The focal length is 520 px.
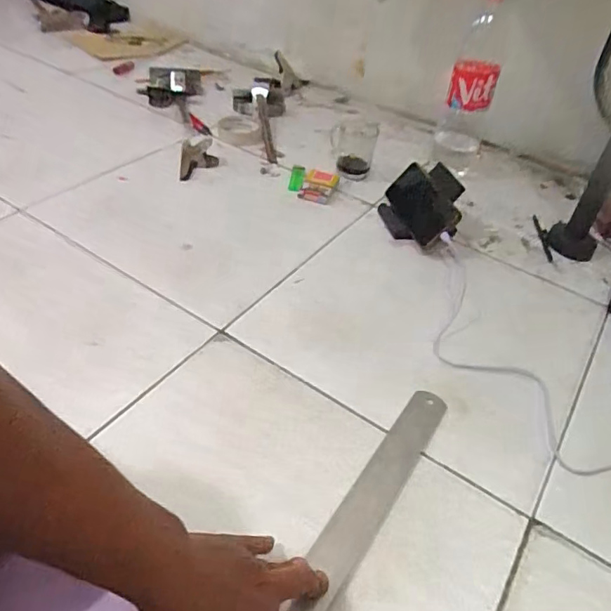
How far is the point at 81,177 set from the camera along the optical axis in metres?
0.875

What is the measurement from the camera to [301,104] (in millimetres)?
1246

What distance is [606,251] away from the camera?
852mm

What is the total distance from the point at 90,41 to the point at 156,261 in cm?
91.8

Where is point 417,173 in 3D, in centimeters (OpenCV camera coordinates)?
(18.1, -21.3, 84.5)

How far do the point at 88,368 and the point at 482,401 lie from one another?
0.450 metres

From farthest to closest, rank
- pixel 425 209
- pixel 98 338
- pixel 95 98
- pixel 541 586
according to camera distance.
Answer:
pixel 95 98 → pixel 425 209 → pixel 98 338 → pixel 541 586

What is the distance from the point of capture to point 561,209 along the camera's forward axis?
90.5 centimetres

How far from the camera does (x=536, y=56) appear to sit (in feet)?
3.369

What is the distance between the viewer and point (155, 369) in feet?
1.973

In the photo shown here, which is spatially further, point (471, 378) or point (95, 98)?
point (95, 98)

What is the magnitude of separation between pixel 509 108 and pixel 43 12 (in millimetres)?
1247

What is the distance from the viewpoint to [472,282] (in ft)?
2.480

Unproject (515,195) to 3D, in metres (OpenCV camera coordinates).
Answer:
(0.392, -0.205, 0.977)

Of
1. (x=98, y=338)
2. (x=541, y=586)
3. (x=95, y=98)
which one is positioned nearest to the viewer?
(x=541, y=586)

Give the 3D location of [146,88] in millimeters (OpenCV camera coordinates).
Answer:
(-343, -469, 1129)

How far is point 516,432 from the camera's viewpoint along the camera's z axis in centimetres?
57.6

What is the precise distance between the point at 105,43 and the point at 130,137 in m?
0.599

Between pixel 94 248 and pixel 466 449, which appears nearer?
pixel 466 449

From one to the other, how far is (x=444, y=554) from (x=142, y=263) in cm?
52.8

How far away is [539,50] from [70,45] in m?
1.080

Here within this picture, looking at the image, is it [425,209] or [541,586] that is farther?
[425,209]

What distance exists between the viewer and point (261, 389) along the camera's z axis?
1.964 ft
